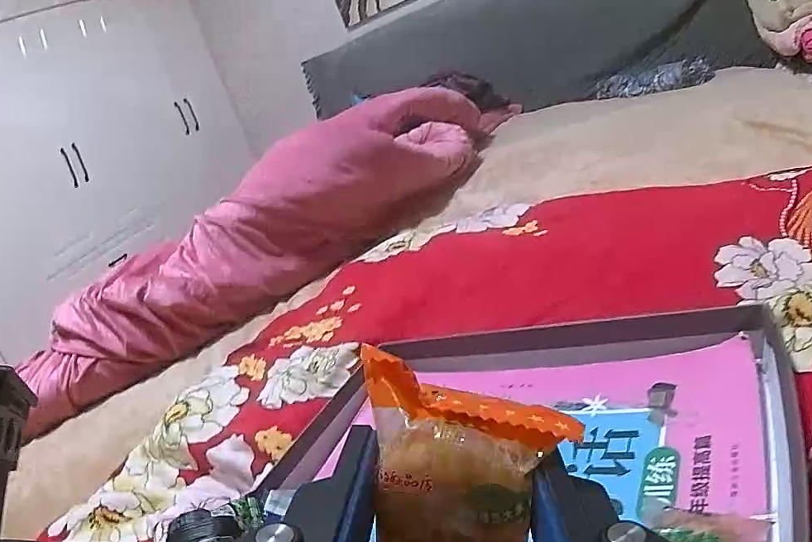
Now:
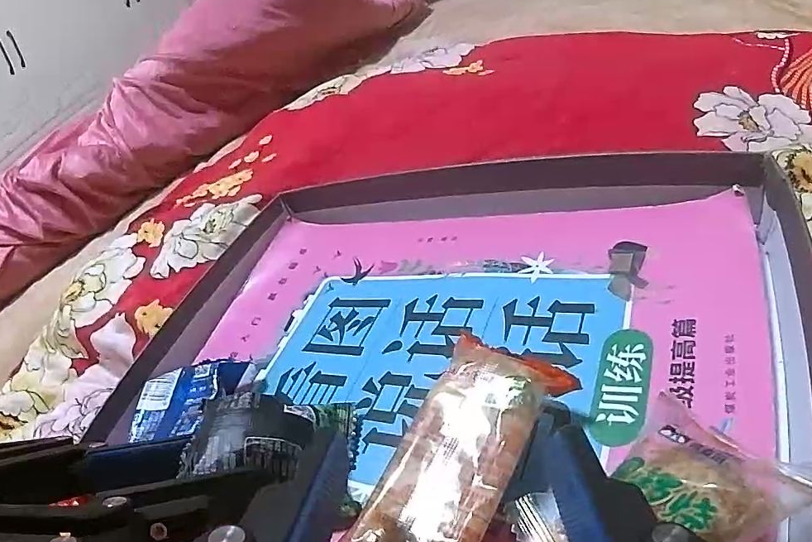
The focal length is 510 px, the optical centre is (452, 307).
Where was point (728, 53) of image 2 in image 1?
[745, 201]
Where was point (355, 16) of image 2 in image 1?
[416, 170]
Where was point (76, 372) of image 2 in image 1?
[184, 481]
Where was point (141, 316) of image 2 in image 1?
[262, 439]
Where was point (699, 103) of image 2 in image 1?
[719, 257]
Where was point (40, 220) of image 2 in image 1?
[124, 339]
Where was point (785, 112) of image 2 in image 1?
[790, 255]
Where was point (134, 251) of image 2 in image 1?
[237, 381]
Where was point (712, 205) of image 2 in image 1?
[724, 348]
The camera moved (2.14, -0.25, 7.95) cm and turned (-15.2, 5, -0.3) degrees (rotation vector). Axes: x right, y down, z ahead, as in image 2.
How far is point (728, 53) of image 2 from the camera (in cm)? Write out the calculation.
Match in image 1: (745, 201)
Lens distortion: too large to triangulate
Estimated depth ≈ 37.8 cm
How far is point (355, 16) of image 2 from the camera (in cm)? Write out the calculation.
Match in image 1: (416, 170)
Lens distortion: too large to triangulate
Estimated depth ≈ 75.9 cm
